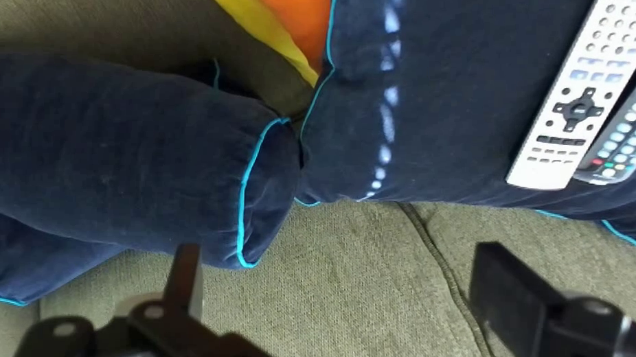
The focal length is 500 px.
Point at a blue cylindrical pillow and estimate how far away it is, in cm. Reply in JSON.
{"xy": [97, 156], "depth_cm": 45.9}
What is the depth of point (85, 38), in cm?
61.0
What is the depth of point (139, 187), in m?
0.447
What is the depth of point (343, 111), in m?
0.438
